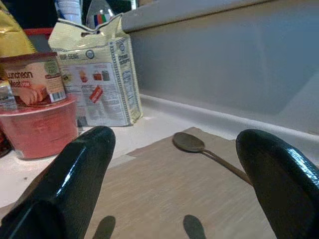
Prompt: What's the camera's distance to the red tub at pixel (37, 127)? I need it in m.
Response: About 0.307 metres.

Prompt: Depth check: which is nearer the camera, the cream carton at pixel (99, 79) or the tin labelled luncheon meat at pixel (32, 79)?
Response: The tin labelled luncheon meat.

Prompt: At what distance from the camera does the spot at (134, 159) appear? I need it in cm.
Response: About 30.5 centimetres.

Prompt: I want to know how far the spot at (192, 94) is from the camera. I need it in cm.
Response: About 41.1 centimetres.

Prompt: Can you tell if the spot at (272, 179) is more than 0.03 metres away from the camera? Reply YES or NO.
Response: YES.

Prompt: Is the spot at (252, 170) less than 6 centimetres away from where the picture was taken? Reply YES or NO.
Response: NO.

